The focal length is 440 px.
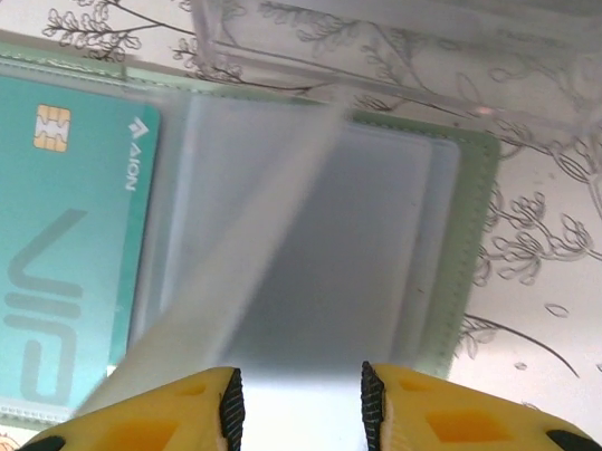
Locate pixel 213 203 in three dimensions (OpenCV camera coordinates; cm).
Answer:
(-2.4, -0.6, 12.0)

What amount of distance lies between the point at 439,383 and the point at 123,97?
0.337 ft

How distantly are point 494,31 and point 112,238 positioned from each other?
11.8 cm

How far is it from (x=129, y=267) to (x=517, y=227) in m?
0.110

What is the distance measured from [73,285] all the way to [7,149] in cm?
4.1

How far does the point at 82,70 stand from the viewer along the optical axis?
0.374 feet

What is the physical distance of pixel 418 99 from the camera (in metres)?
0.117

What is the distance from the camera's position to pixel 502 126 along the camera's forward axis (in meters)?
0.120

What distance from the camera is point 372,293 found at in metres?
0.125

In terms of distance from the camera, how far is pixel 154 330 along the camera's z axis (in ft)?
0.403

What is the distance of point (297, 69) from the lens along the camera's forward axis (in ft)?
0.378

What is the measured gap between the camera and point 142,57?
114 mm

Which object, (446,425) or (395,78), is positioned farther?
(395,78)

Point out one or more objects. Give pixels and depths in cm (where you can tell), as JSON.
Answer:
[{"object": "clear sleeve", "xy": [306, 276]}, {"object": "card holder", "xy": [474, 220], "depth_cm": 12.3}]

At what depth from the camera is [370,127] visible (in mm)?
119

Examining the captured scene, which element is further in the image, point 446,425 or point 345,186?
point 345,186

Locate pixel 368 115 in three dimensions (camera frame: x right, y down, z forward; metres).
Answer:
(0.018, -0.030, 0.118)
